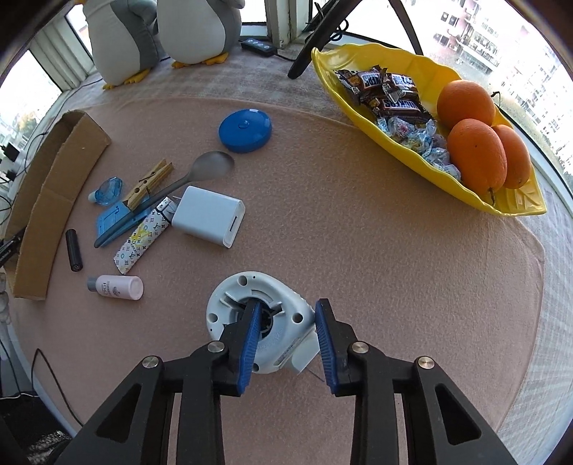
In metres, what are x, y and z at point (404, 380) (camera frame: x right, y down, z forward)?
(0.043, 0.048, 0.062)

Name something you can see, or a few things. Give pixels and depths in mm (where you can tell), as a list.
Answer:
- flat round blue case (245, 131): 177 mm
- white rectangular charger block (210, 221): 149 mm
- grey spoon (204, 170): 174 mm
- wooden clothespin (148, 184): 166 mm
- patterned lighter (141, 240): 161 mm
- yellow leaf-shaped dish (423, 72)

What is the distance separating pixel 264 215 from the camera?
17.2 centimetres

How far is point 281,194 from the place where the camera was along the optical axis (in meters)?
0.175

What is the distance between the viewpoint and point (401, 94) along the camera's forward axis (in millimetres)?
163

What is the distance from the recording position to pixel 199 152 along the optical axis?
0.189 meters

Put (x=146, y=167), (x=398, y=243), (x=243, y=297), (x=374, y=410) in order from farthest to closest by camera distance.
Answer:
(x=146, y=167), (x=398, y=243), (x=243, y=297), (x=374, y=410)

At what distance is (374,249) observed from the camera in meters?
0.163

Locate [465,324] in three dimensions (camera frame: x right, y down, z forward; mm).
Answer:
(163, 69, 145)

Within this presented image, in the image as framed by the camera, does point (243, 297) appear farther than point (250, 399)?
No

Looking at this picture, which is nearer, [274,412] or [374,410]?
[374,410]

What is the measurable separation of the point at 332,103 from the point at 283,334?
0.231 meters

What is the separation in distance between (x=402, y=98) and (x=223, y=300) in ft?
0.821

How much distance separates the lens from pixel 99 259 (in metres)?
0.169

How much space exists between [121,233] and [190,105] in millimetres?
168

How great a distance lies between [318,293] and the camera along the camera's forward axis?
15.8cm

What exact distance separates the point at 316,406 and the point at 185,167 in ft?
0.782

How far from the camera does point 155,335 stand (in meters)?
0.153
